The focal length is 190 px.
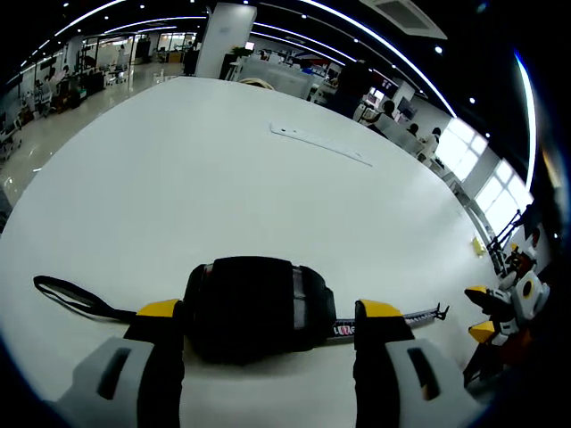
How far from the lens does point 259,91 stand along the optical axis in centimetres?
68.2

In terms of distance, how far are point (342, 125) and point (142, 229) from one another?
2.589ft

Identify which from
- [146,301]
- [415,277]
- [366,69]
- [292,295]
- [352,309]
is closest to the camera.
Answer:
[292,295]

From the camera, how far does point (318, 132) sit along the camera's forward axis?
49.2 centimetres

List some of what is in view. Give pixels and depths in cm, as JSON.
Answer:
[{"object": "black tape measure", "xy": [251, 290], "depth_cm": 7.7}]

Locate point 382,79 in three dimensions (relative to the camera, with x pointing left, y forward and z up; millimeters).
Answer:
(-1929, 2349, 2565)

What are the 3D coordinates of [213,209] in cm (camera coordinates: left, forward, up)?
(7.0, 19.6, 1.0)

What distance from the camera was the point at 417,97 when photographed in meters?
4.18

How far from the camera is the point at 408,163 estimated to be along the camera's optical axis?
77.8 cm

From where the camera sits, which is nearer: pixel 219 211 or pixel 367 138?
pixel 219 211

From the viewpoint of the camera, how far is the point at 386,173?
19.18 inches

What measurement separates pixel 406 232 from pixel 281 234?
0.27 meters

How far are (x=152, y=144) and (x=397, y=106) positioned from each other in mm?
4496

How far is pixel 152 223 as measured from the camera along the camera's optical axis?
6.19 inches

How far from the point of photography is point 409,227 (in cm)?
32.4

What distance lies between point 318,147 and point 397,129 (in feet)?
5.43

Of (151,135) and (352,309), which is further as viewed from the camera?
(151,135)

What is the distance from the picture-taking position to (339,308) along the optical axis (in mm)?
164
